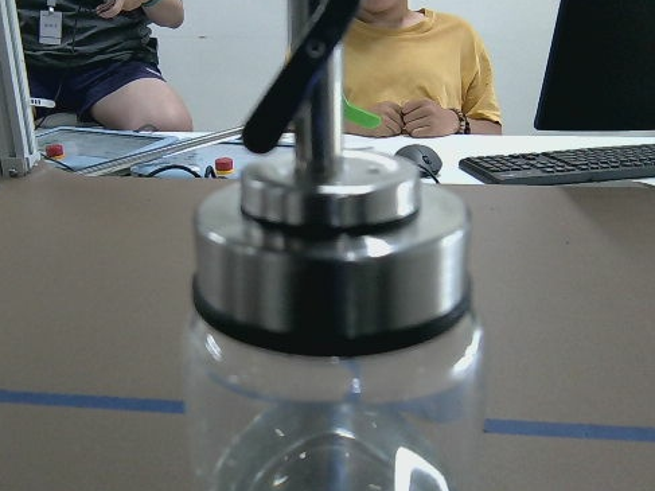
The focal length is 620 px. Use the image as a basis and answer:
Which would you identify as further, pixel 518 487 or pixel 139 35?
pixel 139 35

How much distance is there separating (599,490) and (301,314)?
238 mm

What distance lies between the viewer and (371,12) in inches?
58.97

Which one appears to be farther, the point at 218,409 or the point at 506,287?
the point at 506,287

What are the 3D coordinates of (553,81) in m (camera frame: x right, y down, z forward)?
(0.264, -0.192, 0.737)

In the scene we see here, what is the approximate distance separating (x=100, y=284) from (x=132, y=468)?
19.9cm

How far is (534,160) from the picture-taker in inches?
43.09

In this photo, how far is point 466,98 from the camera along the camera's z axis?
1.564 m

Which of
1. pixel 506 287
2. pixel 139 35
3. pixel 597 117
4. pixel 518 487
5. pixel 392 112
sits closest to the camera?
pixel 518 487

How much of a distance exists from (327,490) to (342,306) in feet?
0.129

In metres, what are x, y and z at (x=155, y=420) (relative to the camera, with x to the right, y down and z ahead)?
(-0.087, 0.089, 0.314)

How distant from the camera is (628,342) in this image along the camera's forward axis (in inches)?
15.43

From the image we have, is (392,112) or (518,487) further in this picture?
(392,112)

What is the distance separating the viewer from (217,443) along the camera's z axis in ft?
0.391

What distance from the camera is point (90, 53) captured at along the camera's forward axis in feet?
5.337

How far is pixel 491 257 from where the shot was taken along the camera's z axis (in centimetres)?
50.6

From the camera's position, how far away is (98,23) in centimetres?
163.1

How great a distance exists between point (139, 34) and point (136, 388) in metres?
1.585

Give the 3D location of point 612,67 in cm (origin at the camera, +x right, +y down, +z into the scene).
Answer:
(33.3, -20.8, 73.9)

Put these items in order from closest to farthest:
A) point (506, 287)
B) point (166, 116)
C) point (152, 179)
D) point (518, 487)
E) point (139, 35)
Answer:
point (518, 487), point (506, 287), point (152, 179), point (166, 116), point (139, 35)

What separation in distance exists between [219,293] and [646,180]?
1.091 m

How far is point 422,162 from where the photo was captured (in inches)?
41.75

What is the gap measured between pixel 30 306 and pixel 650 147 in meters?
1.118
